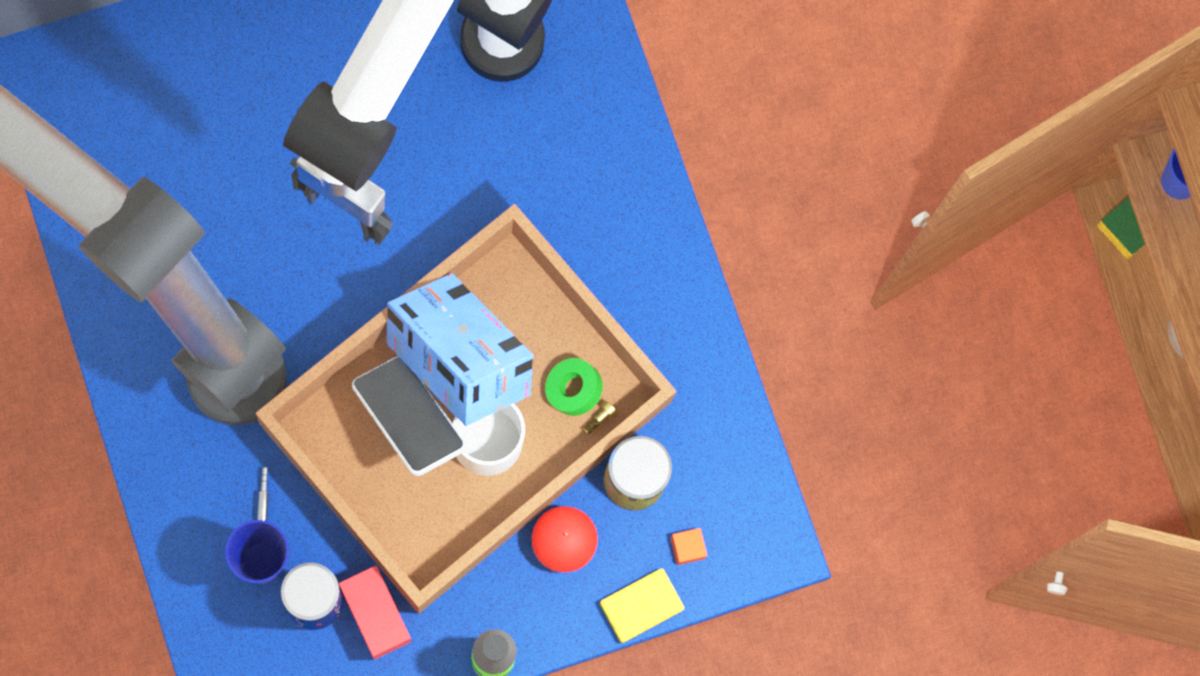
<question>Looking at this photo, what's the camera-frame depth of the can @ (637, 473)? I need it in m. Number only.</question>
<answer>3.21</answer>
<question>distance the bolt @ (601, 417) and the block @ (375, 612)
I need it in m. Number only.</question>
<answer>0.36</answer>
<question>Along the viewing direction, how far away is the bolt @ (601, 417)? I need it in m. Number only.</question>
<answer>3.31</answer>
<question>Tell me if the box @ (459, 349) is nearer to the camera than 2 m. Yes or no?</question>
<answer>No</answer>
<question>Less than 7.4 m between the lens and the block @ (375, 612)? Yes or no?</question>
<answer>Yes</answer>
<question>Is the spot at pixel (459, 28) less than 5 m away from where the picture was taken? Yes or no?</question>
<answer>Yes</answer>
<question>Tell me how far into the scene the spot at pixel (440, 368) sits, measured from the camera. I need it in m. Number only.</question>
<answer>3.19</answer>
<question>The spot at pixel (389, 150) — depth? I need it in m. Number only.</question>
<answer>3.38</answer>
